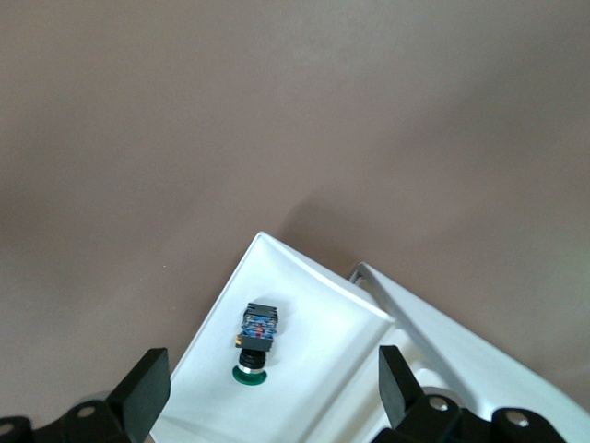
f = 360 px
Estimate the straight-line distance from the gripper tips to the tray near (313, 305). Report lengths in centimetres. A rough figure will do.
Roughly 23 cm.
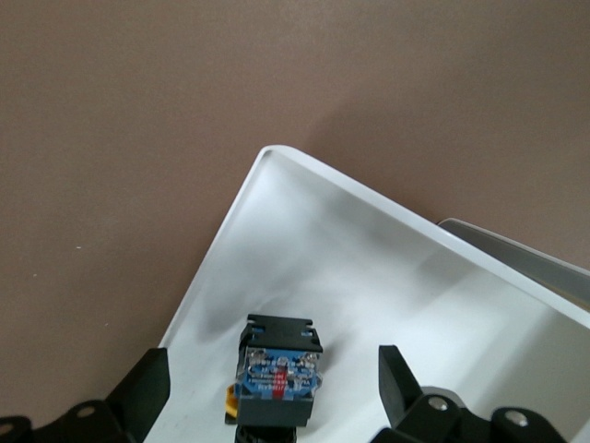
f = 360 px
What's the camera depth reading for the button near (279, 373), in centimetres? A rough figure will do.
Roughly 15 cm.
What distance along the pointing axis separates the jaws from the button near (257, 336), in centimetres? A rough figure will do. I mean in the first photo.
Roughly 19 cm.
